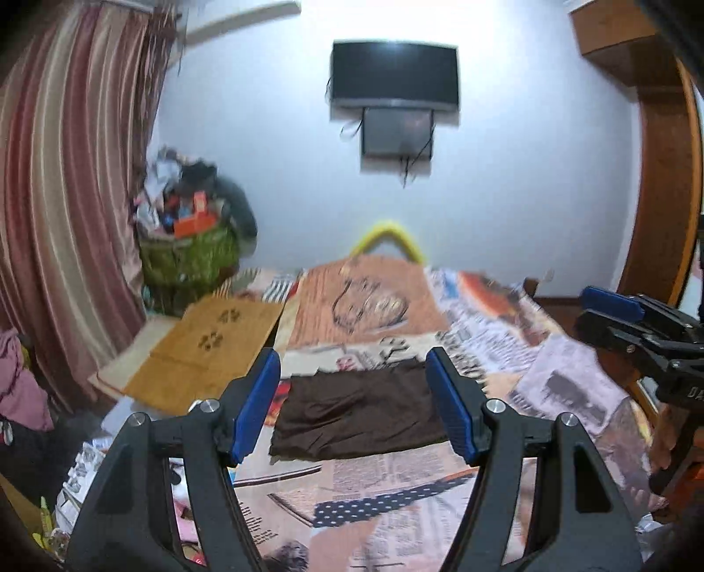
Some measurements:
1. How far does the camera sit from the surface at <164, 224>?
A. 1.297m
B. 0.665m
A
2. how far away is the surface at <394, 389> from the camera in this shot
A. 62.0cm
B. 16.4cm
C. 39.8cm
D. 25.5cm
C
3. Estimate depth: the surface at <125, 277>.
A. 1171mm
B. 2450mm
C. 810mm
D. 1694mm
A
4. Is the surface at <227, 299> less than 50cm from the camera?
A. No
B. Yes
A
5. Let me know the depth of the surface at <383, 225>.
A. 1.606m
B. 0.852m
A
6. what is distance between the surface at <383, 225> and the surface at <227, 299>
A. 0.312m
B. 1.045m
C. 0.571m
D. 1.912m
B
